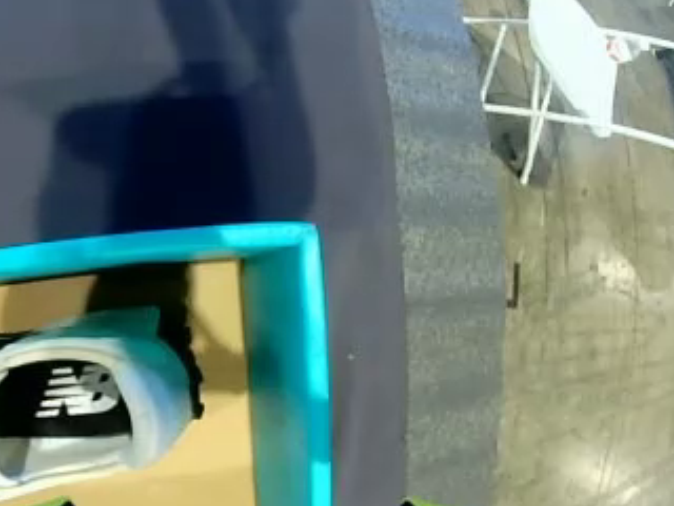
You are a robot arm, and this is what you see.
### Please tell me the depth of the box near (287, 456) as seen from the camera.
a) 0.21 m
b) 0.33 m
a

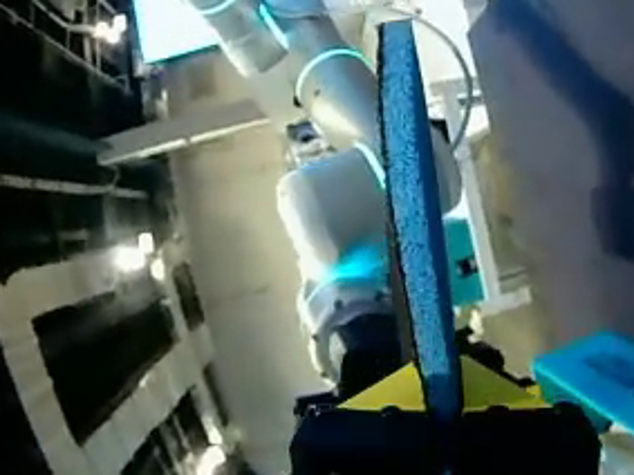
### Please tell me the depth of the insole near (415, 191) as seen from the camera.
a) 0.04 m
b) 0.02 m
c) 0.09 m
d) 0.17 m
c

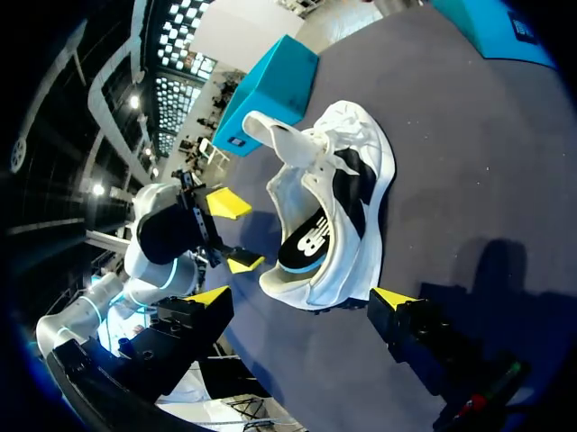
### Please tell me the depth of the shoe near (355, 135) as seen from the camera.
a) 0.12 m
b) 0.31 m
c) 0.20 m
c

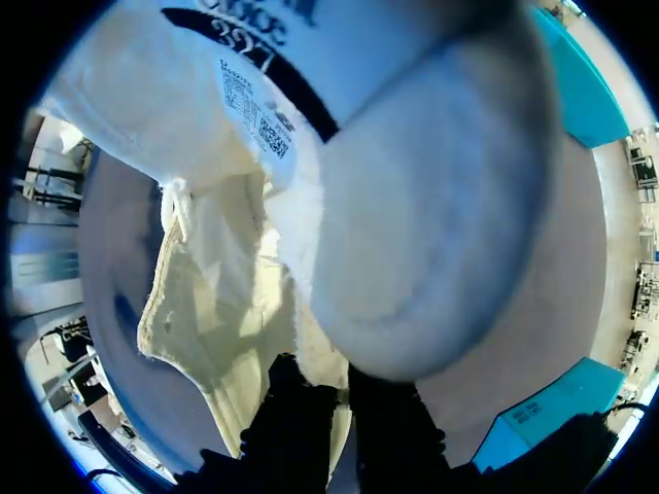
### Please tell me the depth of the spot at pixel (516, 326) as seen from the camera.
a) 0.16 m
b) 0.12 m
a

